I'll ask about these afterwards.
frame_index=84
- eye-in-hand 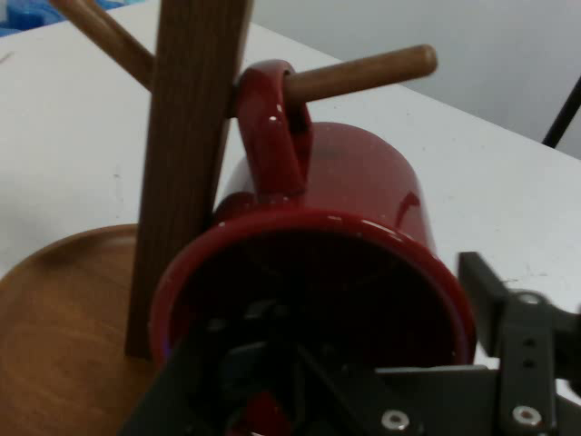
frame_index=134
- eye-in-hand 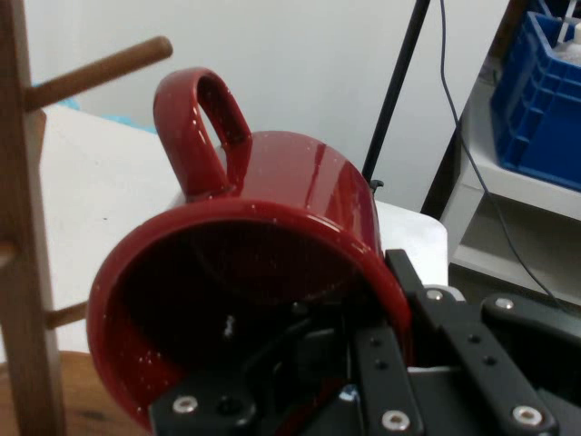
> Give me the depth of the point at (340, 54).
1.048 m
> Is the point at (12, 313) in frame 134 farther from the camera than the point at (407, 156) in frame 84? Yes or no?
No
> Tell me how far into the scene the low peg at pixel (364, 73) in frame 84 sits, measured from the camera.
0.163 m
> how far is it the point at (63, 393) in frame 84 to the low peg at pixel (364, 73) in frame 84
0.166 m
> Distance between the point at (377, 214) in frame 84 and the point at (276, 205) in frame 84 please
0.028 m
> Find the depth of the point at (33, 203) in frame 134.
0.248 m
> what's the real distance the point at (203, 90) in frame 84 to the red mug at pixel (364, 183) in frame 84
0.056 m
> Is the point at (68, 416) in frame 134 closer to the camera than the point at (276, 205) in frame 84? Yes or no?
No
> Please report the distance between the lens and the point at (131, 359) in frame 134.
0.167 m
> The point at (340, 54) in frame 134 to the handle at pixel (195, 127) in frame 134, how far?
0.958 m
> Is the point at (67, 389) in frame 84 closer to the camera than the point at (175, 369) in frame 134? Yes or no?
No
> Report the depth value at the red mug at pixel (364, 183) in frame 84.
0.171 m
